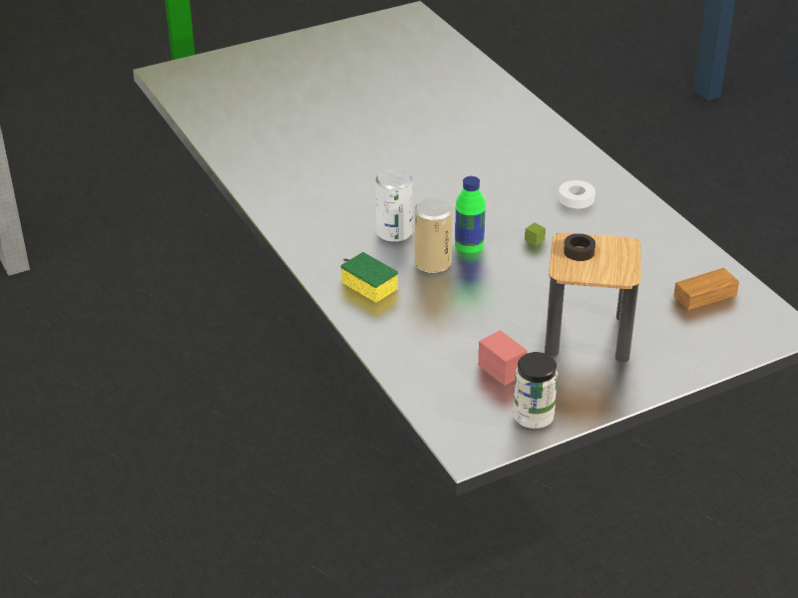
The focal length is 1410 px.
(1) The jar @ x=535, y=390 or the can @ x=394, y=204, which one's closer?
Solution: jar
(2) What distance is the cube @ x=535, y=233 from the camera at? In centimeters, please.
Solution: 256
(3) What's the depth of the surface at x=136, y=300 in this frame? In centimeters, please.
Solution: 377
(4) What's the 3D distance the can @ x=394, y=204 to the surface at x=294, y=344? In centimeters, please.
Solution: 116
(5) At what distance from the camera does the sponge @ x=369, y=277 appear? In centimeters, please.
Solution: 243
